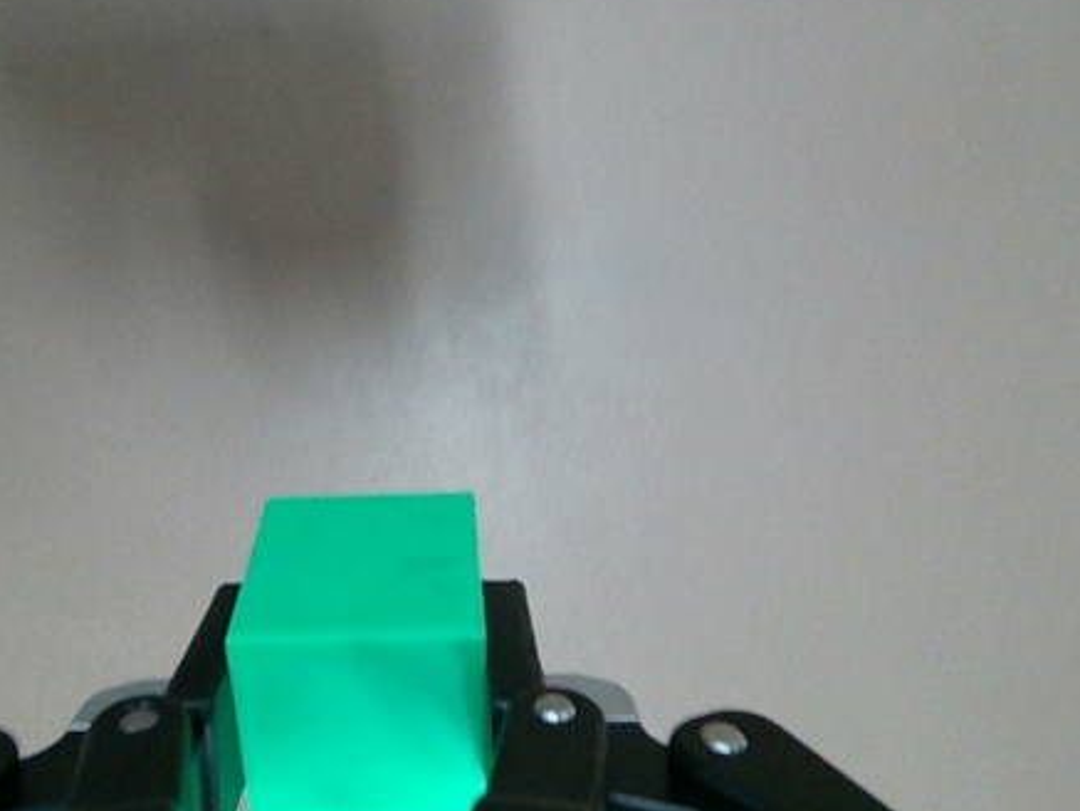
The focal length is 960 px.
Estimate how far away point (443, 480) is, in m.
0.272
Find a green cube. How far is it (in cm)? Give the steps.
Location: (359, 631)
Opposite edges: (231, 666), (485, 659)
Apparent size = sqrt((485 - 231)^2 + (666 - 659)^2) = 254 px
Actual size: about 3.3 cm
Distance = focal length * actual size / apparent size = 960 * 3.3 / 254 = 12.5 cm
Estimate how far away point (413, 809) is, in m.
0.131
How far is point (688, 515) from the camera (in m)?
0.277
